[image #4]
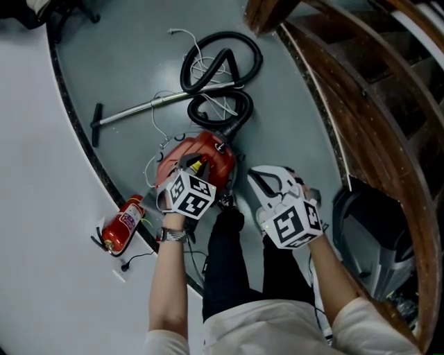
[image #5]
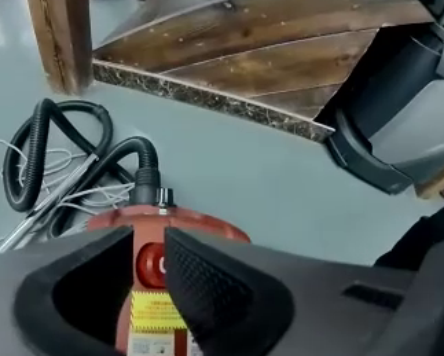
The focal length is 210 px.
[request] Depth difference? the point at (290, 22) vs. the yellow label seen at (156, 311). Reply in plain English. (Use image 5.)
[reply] 43.0 cm farther.
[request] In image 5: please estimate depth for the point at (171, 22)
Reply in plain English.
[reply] Roughly 55.1 cm.
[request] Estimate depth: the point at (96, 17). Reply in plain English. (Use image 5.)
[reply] Roughly 100.3 cm from the viewpoint.
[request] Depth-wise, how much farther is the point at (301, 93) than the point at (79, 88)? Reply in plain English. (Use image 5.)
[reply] Around 18.5 cm, I think.
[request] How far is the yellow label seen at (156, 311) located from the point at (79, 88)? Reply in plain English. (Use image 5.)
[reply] approx 81.8 cm
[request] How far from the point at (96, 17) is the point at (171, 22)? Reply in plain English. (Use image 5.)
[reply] Approximately 104.4 cm.
